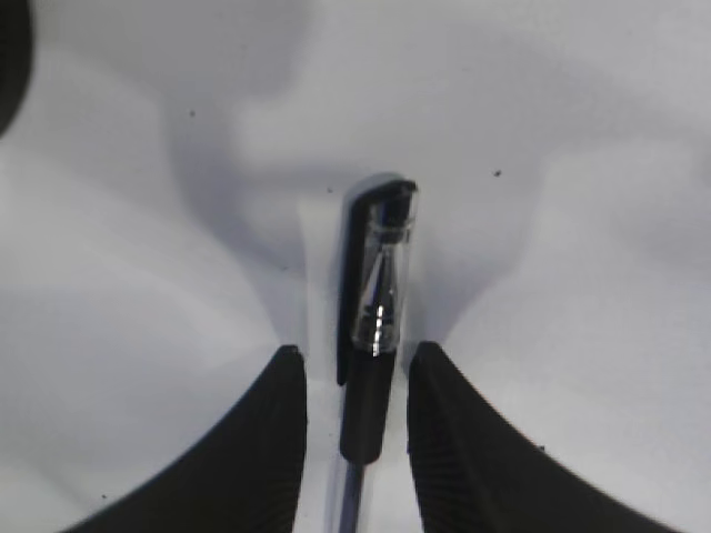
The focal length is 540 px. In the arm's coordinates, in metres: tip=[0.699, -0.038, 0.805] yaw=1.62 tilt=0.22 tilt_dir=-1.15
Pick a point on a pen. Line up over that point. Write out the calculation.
Pen: pixel (381, 278)
Going straight down, the gripper lands at: (352, 359)
Offset right in the picture ~ 0.006 m
Offset up in the picture ~ 0.021 m
Picture right, in the arm's axes = (cos(yaw), sin(yaw)) = (cos(1.62), sin(1.62)) = (-0.049, 0.999)
Picture up, in the arm's axes = (-sin(yaw), cos(yaw)) = (-0.999, -0.049)
Move = offset right * picture right + offset up * picture up = 0.006 * (-0.049, 0.999) + 0.021 * (-0.999, -0.049) = (-0.021, 0.005) m
New position = tip + move = (0.699, -0.038) + (-0.021, 0.005) = (0.678, -0.033) m
Distance to move = sqrt((-0.021)**2 + 0.005**2) = 0.022 m
Lined up already (within 0.02 m)? 0.022 >= 0.02, so no
